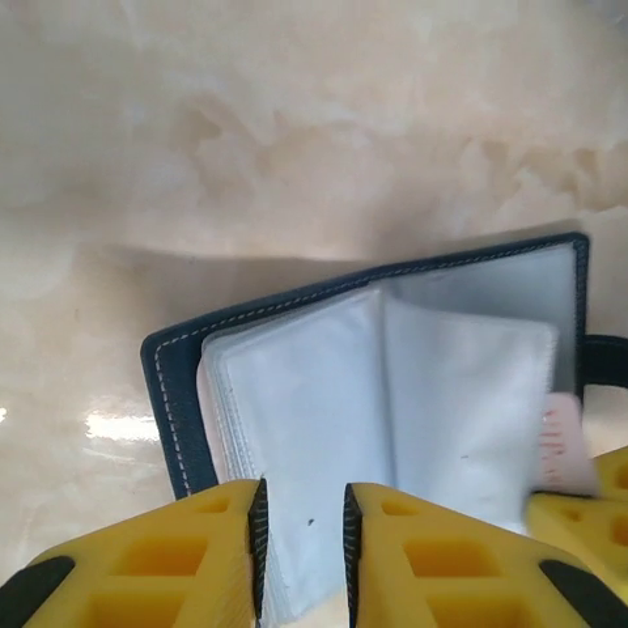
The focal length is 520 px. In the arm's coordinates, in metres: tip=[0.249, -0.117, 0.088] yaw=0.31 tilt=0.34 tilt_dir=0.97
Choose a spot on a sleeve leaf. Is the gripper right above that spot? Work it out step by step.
Sleeve leaf: pixel (285, 446)
Where the gripper would land: (256, 399)
Offset right in the picture ≈ 0.008 m
Offset up in the picture ≈ -0.016 m
Picture right, in the arm's axes = (cos(yaw), sin(yaw)) = (cos(0.31), sin(0.31)) = (0.952, 0.305)
Picture up, in the arm's axes = (-sin(yaw), cos(yaw)) = (-0.305, 0.952)
Move = offset right × picture right + offset up × picture up = 0.008 × (0.952, 0.305) + (-0.016) × (-0.305, 0.952) = (0.012, -0.013) m
Target = tip + move = (0.249, -0.117) + (0.012, -0.013) = (0.261, -0.130) m
Length of the move = √(0.012² + (-0.013)²) = 0.018 m
Lined up (within 0.02 m)? 0.018 < 0.02, so yes
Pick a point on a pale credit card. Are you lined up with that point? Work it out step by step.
Pale credit card: pixel (563, 442)
Where the gripper would land: (256, 399)
Offset right in the picture ≈ 0.082 m
Offset up in the picture ≈ -0.013 m
Picture right, in the arm's axes = (cos(yaw), sin(yaw)) = (cos(0.31), sin(0.31)) = (0.952, 0.305)
Picture up, in the arm's axes = (-sin(yaw), cos(yaw)) = (-0.305, 0.952)
Move = offset right × picture right + offset up × picture up = 0.082 × (0.952, 0.305) + (-0.013) × (-0.305, 0.952) = (0.082, 0.013) m
Target = tip + move = (0.249, -0.117) + (0.082, 0.013) = (0.331, -0.104) m
Length of the move = √(0.082² + 0.013²) = 0.083 m
Lined up (within 0.02 m)? 0.083 ≥ 0.02, so no
